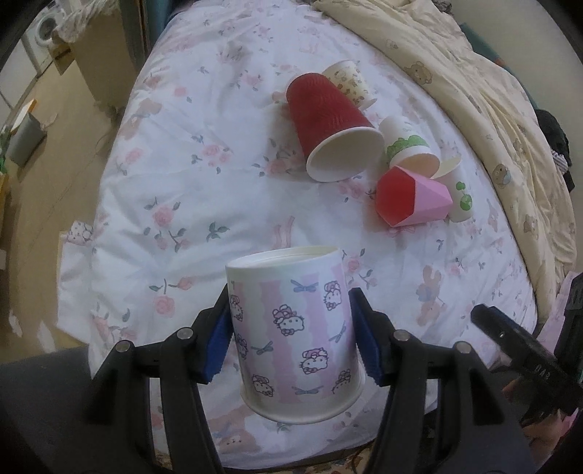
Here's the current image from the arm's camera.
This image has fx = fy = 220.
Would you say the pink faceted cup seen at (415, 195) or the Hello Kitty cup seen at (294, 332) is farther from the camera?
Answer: The pink faceted cup
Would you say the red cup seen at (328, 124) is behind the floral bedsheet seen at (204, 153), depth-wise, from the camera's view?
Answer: No
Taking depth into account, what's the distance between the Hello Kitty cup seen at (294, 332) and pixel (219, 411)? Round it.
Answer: 16 centimetres
